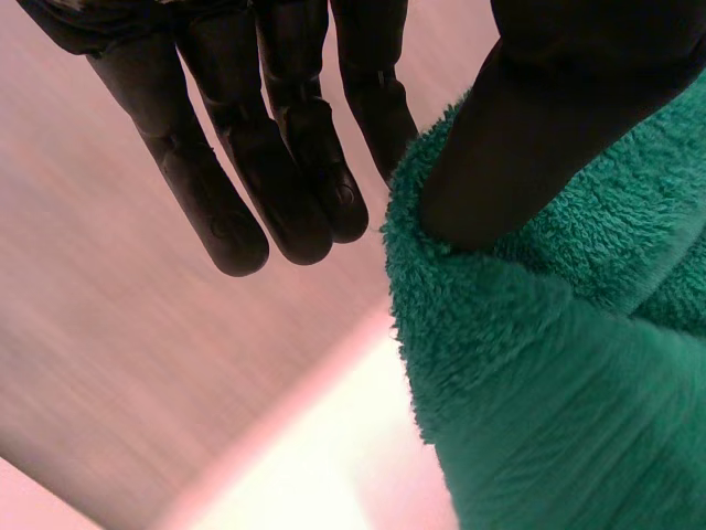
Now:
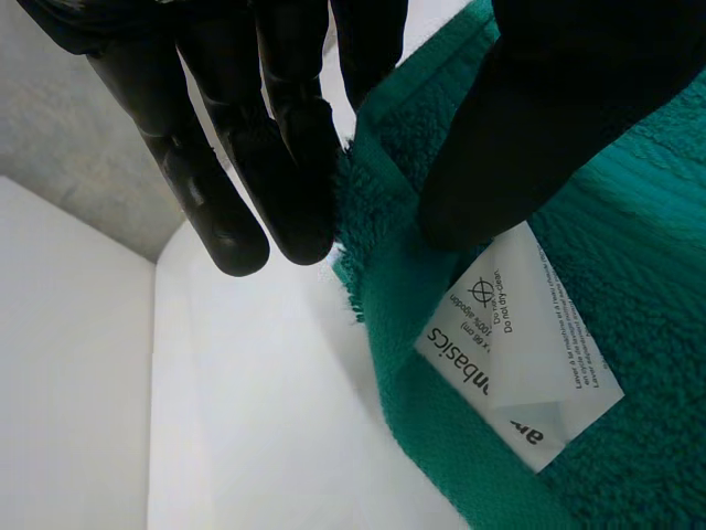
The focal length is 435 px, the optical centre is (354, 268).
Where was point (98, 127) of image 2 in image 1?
[80, 376]
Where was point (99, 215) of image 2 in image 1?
[57, 462]
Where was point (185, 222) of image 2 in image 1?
[149, 469]
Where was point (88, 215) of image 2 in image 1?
[44, 462]
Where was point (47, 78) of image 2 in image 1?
[43, 334]
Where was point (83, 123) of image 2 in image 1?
[66, 372]
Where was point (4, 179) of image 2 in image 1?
out of view
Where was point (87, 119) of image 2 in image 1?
[71, 369]
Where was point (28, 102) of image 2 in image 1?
[16, 354]
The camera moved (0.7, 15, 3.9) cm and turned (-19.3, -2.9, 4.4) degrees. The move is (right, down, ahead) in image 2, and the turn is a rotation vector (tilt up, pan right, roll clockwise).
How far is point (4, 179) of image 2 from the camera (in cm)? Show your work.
In image 1: out of view, so can't triangulate
Estimated depth ≈ 50.7 cm
